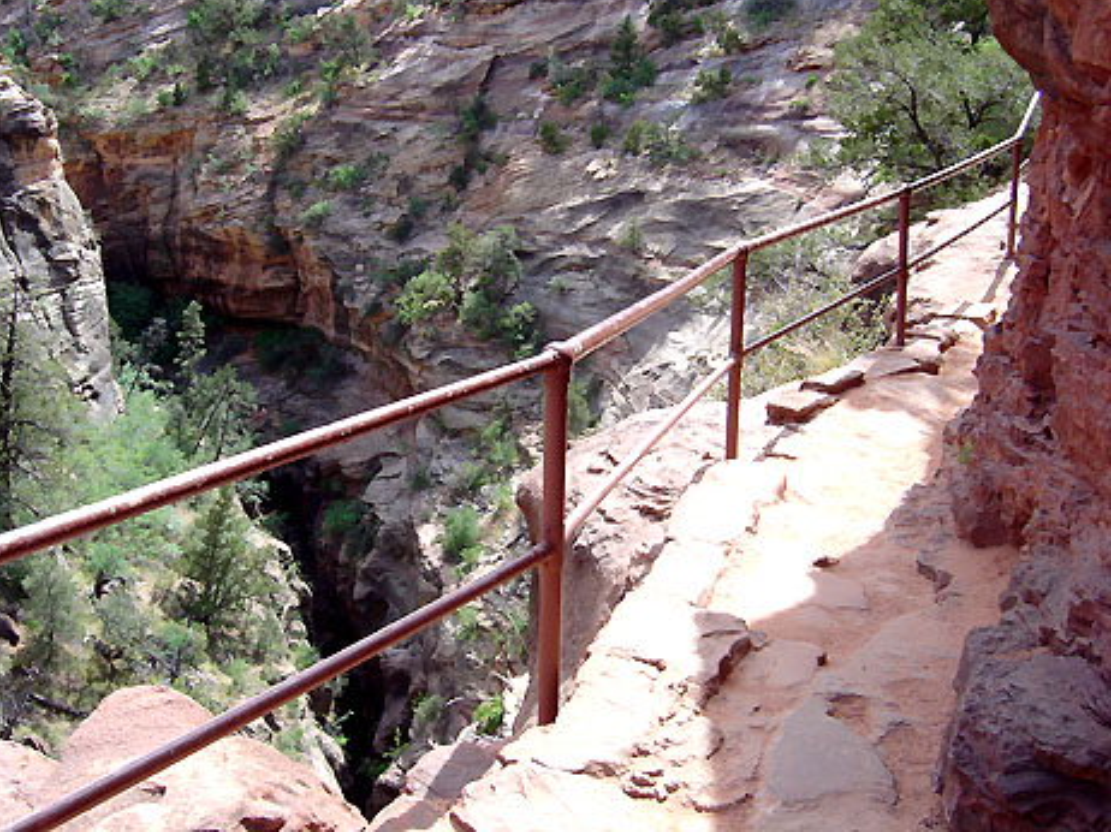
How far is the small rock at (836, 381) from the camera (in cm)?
577.7
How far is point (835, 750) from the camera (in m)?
2.552
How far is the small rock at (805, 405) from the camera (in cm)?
546.5
